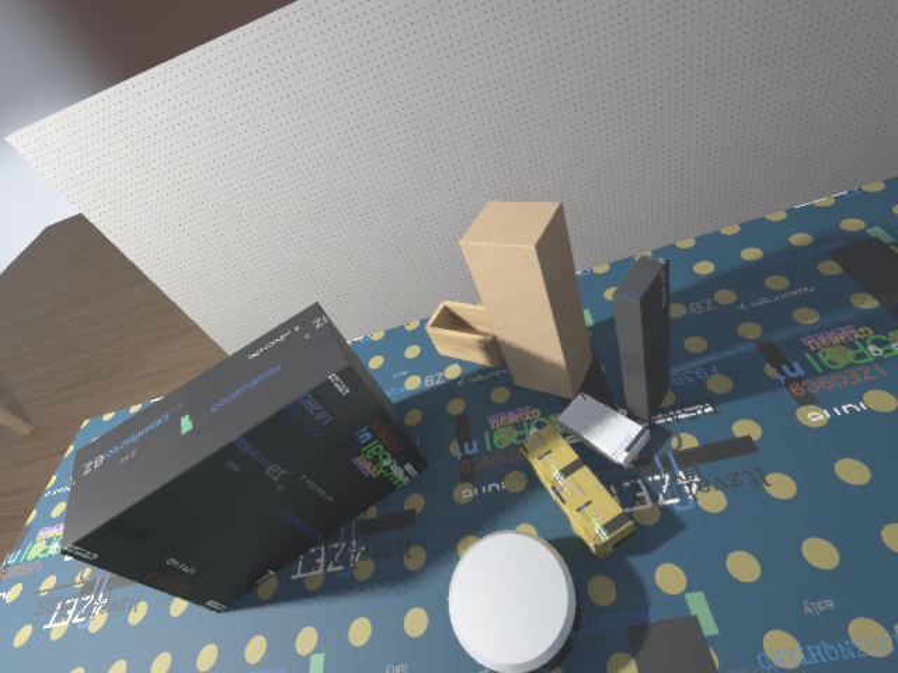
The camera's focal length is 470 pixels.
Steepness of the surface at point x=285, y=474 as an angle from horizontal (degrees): 90
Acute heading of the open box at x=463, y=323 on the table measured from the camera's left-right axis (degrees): 29
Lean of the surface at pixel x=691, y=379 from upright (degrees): 90
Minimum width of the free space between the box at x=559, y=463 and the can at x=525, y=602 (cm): 2
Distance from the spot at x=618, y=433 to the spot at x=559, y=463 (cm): 6
